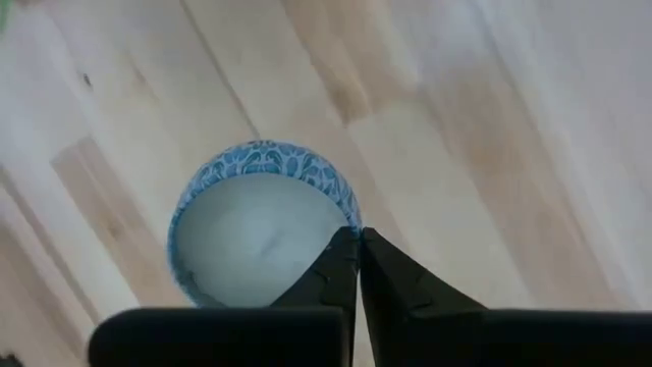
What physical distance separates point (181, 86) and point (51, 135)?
0.099 m

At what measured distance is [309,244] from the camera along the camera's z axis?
0.374ft

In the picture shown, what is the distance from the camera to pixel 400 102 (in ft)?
0.545

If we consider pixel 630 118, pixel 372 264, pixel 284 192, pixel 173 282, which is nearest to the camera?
pixel 372 264

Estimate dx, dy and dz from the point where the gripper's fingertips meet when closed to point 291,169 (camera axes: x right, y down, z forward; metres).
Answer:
(-0.022, -0.023, 0.001)

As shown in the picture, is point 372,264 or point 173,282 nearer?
point 372,264

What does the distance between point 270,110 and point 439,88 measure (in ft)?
0.289

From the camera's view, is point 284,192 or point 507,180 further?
point 507,180

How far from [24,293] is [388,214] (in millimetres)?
269

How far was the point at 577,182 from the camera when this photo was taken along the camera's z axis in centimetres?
15.9

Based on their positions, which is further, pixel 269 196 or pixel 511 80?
pixel 511 80

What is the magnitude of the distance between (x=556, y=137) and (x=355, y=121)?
0.097m

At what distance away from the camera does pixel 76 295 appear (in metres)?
0.231

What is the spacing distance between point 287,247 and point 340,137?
0.079 m

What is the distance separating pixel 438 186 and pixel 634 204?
0.091m

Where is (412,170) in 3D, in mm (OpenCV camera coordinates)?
(45, -7, 172)

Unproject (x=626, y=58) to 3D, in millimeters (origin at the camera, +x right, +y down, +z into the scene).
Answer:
(134, -56, 146)

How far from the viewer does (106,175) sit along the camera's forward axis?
206mm

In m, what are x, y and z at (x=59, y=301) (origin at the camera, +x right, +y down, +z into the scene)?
(-0.191, 0.084, 0.235)

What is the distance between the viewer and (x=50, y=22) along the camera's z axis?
192mm

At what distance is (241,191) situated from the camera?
11.3 centimetres

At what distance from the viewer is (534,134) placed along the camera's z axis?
158 mm

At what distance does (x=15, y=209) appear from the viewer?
0.225 metres

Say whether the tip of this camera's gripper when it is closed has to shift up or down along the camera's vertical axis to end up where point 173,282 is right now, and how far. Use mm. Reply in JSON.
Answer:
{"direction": "down", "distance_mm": 46}

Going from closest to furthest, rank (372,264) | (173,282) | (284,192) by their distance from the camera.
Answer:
(372,264), (284,192), (173,282)

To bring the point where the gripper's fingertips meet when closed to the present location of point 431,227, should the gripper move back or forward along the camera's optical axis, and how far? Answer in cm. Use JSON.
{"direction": "forward", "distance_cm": 6.7}

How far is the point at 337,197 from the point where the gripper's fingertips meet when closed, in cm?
1.6
